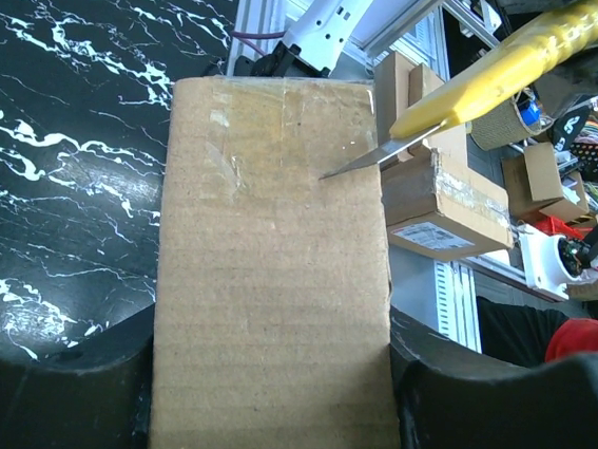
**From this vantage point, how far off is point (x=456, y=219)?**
around 61.6 centimeters

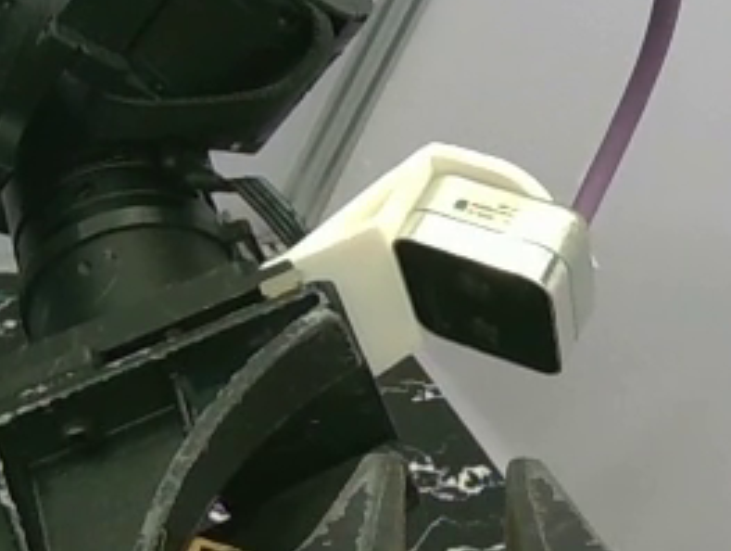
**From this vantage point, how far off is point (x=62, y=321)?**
around 27.6 centimeters

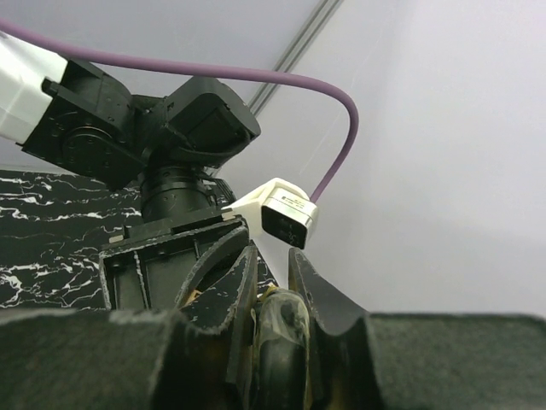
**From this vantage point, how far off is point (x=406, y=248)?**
around 68.7 centimeters

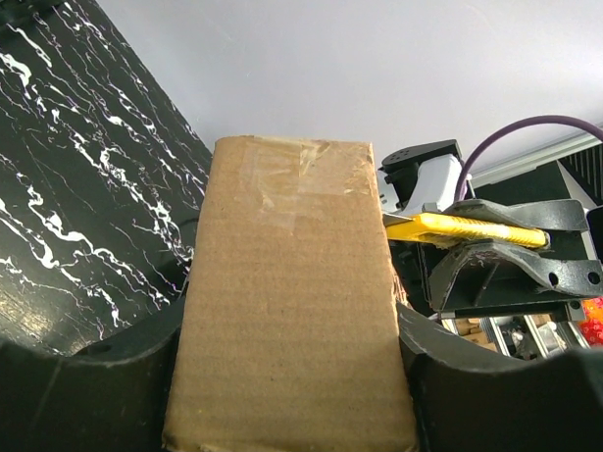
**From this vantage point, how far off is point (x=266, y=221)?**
around 10.4 centimeters

